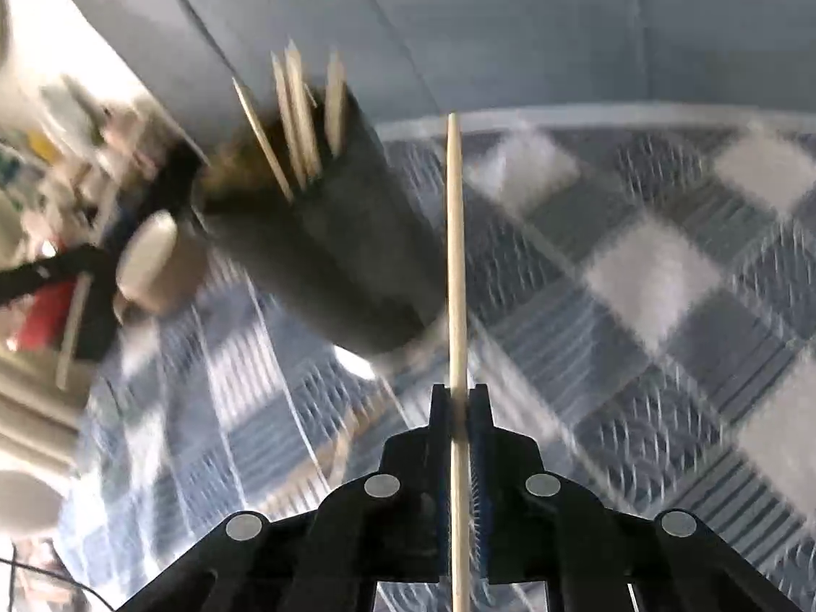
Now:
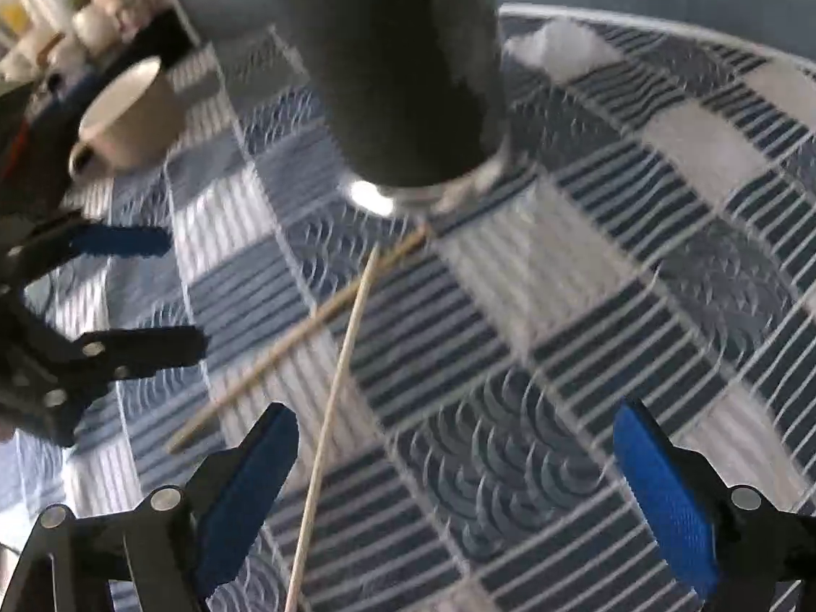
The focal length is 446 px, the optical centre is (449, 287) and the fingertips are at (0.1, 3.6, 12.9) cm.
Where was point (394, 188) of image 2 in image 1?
[361, 353]
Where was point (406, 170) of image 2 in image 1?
[364, 345]
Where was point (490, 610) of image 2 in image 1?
out of view
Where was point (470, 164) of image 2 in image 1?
[416, 333]
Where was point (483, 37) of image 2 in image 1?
[403, 237]
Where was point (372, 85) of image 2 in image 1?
[321, 300]
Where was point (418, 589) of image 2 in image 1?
out of view
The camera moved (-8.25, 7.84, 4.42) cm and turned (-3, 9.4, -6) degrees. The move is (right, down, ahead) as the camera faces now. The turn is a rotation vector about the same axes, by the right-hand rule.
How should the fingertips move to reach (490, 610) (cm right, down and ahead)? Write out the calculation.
In image 1: out of view, so can't triangulate
Estimated depth: about 14.7 cm
Right of the camera: about 1.7 cm
Down from the camera: about 13.2 cm
From the fingertips = (right, down, depth) - fingertips = (1.7, 13.2, 14.7) - (0.1, 3.6, 12.9) = (1.6, 9.6, 1.8) cm
Would the fingertips close on that exact spot? no
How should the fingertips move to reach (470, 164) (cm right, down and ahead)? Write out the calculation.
In image 1: (416, 333)
Lens distortion: small
Without the rotation = (416, 333) rotated by (3, -9.4, 6) degrees = (338, 303)
Disparity in y = 303 - 164 = 139 px
Pixels from centre = 303 - 287 = 16 px
Depth = (focal length * move down - pixels from centre * move ahead) / disparity = (446 * 7.84 - 16 * 4.42) / 139 = (3496.64 - 70.72) / 139 = 3425.92 / 139 = 24.6 cm
Right of the camera: about 1.1 cm
Down from the camera: about -7.0 cm
From the fingertips = (right, down, depth) - fingertips = (1.1, -7.0, 24.6) - (0.1, 3.6, 12.9) = (1.0, -10.6, 11.7) cm
Would the fingertips close on that exact spot? no
